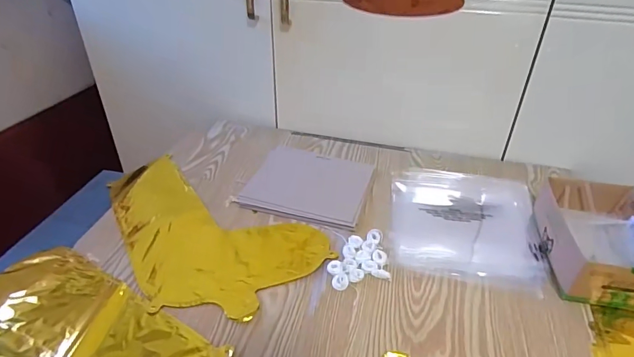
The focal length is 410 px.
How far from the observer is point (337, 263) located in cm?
54.5

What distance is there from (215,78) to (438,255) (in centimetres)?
102.4

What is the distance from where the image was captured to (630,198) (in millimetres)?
598

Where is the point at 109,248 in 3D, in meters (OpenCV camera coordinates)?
(-0.296, 0.099, 0.580)

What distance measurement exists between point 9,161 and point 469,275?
3.083ft

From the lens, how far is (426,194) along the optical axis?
0.687 meters

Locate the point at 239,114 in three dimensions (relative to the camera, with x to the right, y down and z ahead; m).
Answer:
(-0.274, -0.227, 1.448)

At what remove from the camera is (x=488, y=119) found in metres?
0.788

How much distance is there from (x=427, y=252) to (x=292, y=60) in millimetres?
454

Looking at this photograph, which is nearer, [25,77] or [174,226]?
[174,226]

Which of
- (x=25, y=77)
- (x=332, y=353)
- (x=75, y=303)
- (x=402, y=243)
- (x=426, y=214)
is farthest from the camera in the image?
(x=25, y=77)

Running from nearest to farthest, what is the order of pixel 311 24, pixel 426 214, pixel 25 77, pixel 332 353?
pixel 332 353
pixel 426 214
pixel 311 24
pixel 25 77

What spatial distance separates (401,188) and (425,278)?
19.5cm

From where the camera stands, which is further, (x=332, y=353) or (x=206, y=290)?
(x=206, y=290)

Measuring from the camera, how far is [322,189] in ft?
2.274

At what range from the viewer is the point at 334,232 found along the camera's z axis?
60.8cm

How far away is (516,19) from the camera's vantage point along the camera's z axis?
68.5cm

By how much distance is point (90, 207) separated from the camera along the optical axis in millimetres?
710

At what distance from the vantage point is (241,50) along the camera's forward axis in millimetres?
1382

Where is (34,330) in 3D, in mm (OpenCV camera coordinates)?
(-324, 174, 465)

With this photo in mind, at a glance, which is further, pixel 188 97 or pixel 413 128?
pixel 188 97

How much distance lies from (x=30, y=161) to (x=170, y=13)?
548 millimetres

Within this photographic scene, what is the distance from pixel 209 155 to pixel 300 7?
32.4 cm
